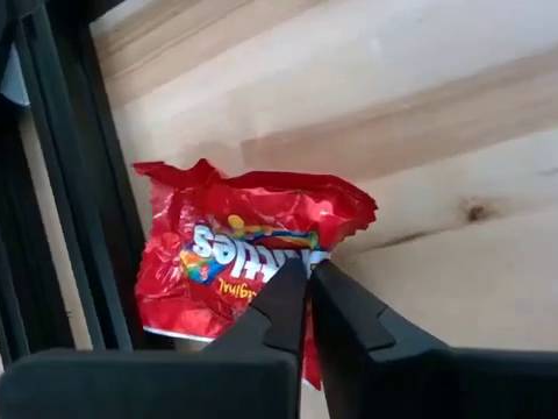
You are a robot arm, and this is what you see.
1. Compare pixel 258,157 with pixel 336,212: which one is closer to the camera?
Options: pixel 336,212 | pixel 258,157
pixel 336,212
2. Let me know how far beyond pixel 230,386 the red candy packet at 238,251 sits along the viewing direction.
Options: 4.1 centimeters | 7.5 centimeters | 13.7 centimeters | 24.9 centimeters
7.5 centimeters
3. distance camera pixel 298,261
Options: 15.2 centimeters | 10.1 centimeters
10.1 centimeters
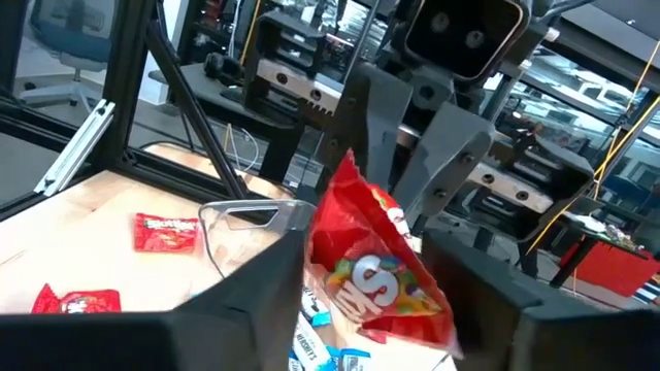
4. Compare the packet at 376,277 with pixel 269,145: which one is closer to the camera?
Options: pixel 269,145 | the packet at 376,277
the packet at 376,277
5. Let me know how far beyond pixel 189,68 pixel 588,125 sits along the viewing direction.
Options: 406.8 centimeters | 248.0 centimeters
248.0 centimeters
6. distance camera pixel 583,290
Options: 49.8 centimeters | 337.4 centimeters | 94.2 centimeters | 178.3 centimeters
337.4 centimeters
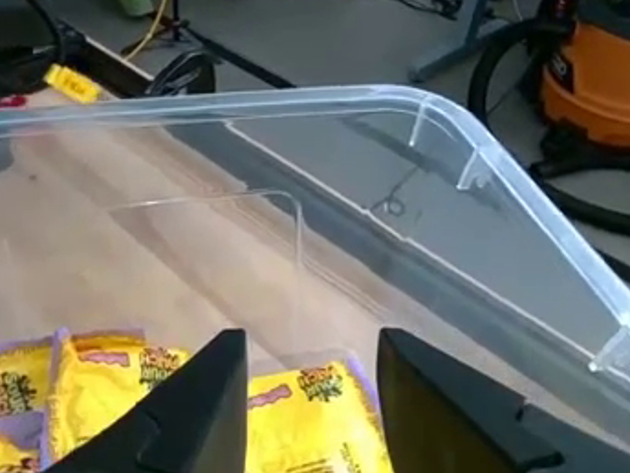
7. Compare pixel 480,107 with pixel 398,233: which one is closer to the camera?
Options: pixel 398,233 | pixel 480,107
pixel 398,233
8. distance camera pixel 299,24
Options: 271.6 centimeters | 597.3 centimeters
271.6 centimeters
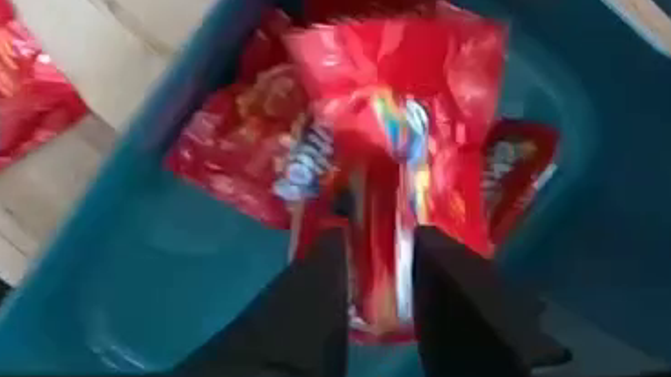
9. Compare pixel 37,352 with pixel 62,250: which one is closer to the camera?
Options: pixel 37,352 | pixel 62,250
pixel 62,250
10. distance camera pixel 103,8
Options: 11.6 centimeters | 24.0 centimeters
24.0 centimeters
